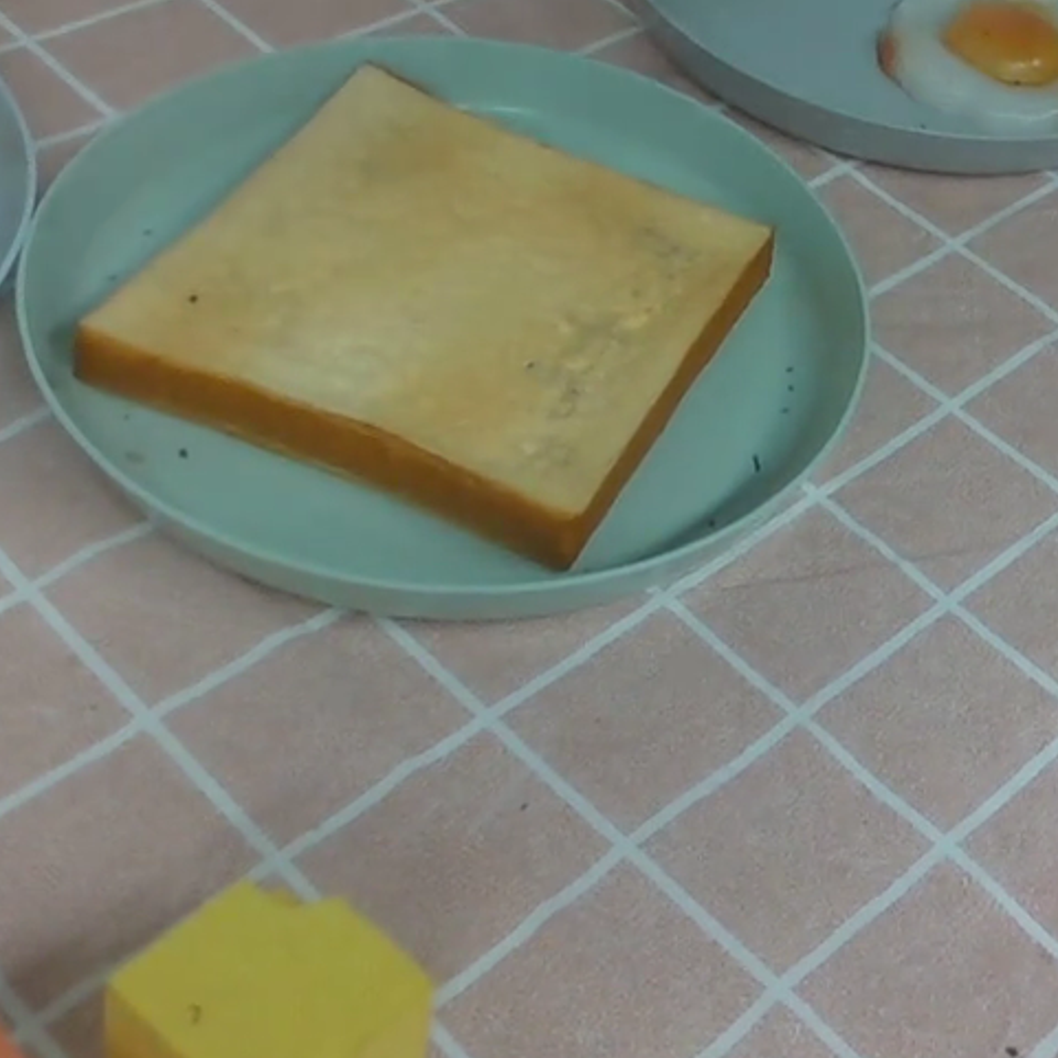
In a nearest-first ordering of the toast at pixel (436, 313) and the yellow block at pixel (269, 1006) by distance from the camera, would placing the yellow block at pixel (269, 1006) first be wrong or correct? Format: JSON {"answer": "correct"}
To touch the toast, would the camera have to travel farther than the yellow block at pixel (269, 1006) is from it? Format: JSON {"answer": "yes"}
